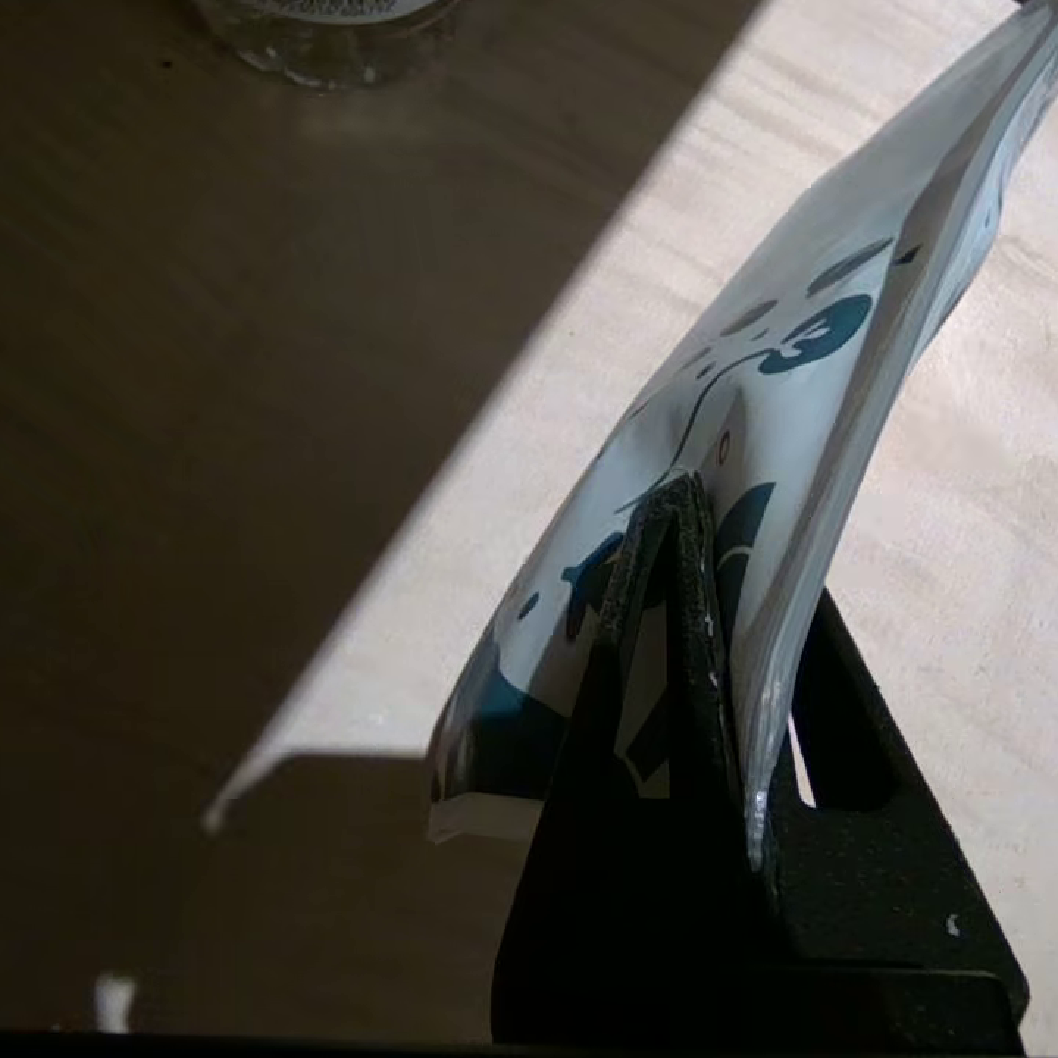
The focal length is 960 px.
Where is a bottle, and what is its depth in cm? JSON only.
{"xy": [325, 41], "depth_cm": 20.9}
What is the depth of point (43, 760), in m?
0.170
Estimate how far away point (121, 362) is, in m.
0.195
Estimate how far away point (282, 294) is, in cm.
20.6
